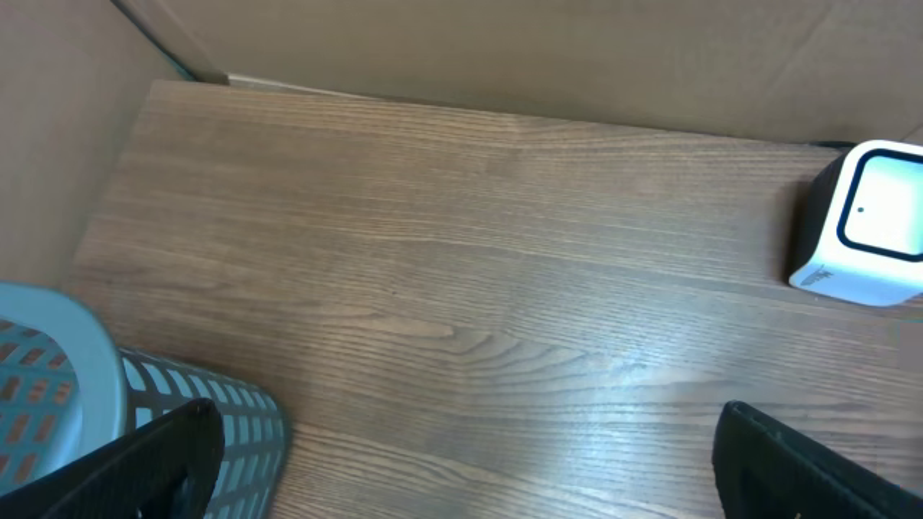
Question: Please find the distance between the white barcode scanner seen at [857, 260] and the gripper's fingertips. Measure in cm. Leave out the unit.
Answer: 44

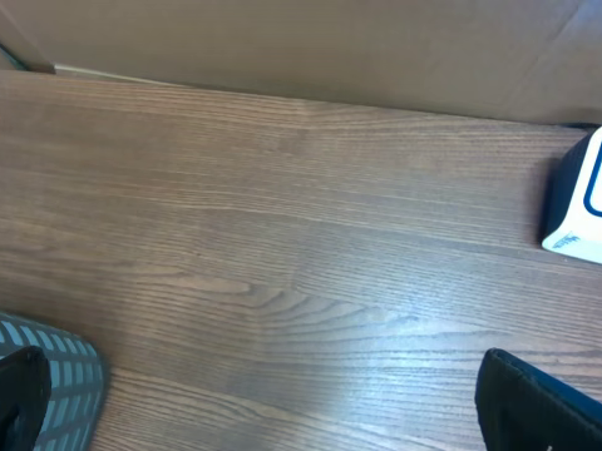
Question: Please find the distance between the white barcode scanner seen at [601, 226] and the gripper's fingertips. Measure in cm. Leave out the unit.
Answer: 44

